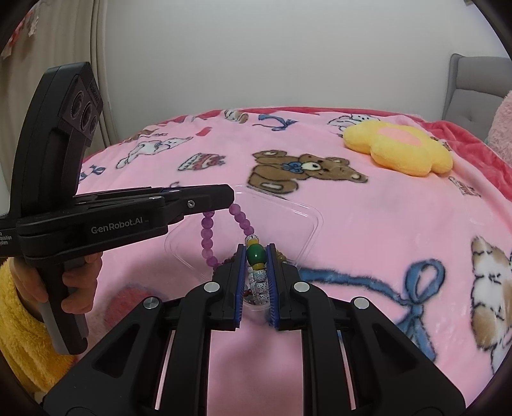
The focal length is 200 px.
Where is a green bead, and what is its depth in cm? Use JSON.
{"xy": [255, 253], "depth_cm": 11.6}
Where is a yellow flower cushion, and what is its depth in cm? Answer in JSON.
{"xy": [404, 149], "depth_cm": 31.9}
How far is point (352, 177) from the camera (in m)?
0.322
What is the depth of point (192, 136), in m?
0.680
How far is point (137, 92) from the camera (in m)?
1.378
